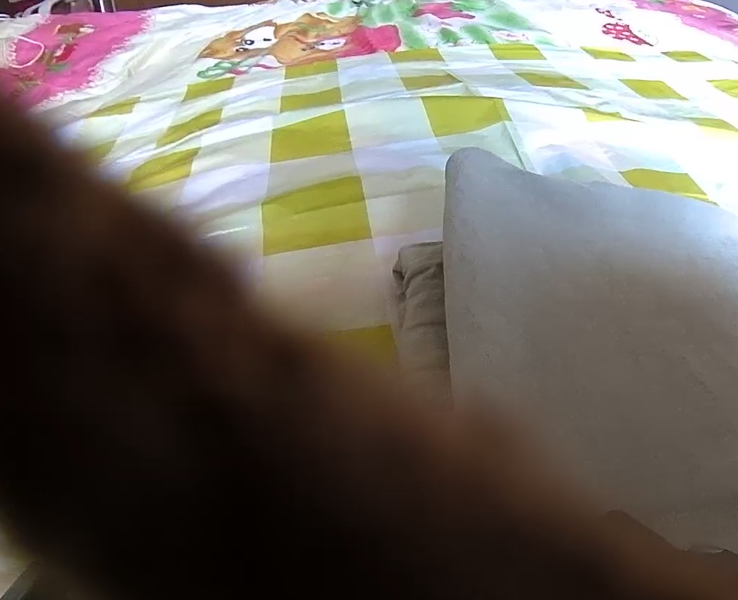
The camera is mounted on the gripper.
**In this image, which is closer: point (411, 56) or point (487, 121)?**
Point (487, 121)

**Answer this for the image: point (247, 98) closer to the camera than point (363, 253)?**
Nope

**Next, the distance between point (247, 98) and point (336, 68).**
Roughly 10 cm

**is point (340, 12) more distant from the lens than point (336, 68)**
Yep

**Tell me how far into the scene point (370, 233) sits, measured from the camera.**
Roughly 26 cm

**How far are point (411, 56) and point (363, 253) from each other?**
Roughly 38 cm

**Could you tell me how far apart point (340, 12) and point (370, 233) really are?**
Roughly 75 cm

